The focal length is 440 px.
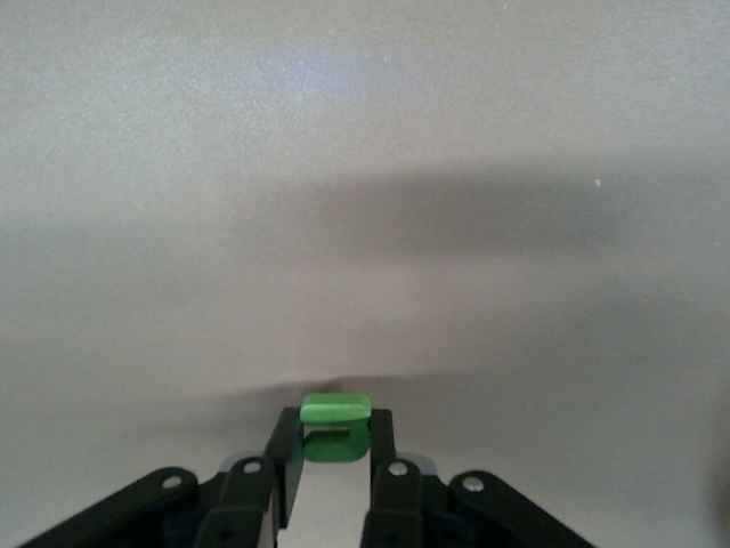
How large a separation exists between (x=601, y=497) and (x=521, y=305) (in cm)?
9.5

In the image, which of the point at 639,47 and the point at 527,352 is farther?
the point at 527,352

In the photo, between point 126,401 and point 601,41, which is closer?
point 601,41

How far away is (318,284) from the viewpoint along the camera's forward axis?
0.537ft

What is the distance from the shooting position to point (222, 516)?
0.09 metres

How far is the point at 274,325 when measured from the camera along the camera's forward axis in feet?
0.55

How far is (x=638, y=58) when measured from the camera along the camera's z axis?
0.466ft

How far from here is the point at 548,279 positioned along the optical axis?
16.1cm

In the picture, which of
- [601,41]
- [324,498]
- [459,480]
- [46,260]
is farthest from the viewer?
[324,498]

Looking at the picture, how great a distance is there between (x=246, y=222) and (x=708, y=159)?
0.530ft

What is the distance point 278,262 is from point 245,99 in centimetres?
5.6

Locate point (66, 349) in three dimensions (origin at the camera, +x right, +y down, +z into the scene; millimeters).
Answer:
(-119, 29, 172)

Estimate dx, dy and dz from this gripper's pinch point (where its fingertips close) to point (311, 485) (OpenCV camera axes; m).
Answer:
(-0.013, 0.029, 0.023)

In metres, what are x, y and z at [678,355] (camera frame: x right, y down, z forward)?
(0.119, 0.031, 0.168)

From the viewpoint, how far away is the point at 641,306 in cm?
16.3

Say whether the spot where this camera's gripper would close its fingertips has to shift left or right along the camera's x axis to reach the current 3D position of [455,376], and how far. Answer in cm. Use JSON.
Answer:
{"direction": "right", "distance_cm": 4.5}

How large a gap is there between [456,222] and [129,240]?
11.9cm

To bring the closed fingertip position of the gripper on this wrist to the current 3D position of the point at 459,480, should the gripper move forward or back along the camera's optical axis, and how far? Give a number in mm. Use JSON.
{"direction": "back", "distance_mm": 52}

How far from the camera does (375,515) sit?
0.307 ft

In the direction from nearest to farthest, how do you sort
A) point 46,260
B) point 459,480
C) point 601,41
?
point 459,480, point 601,41, point 46,260

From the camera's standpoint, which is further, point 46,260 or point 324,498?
point 324,498

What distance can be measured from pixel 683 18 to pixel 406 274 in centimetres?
12.0

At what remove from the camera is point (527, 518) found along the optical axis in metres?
0.10

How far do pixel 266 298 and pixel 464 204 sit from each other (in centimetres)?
8.0

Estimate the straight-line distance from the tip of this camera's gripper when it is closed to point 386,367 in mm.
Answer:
31

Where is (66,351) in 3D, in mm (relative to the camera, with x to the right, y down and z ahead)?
(-119, 30, 172)

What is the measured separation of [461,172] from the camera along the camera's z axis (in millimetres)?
152
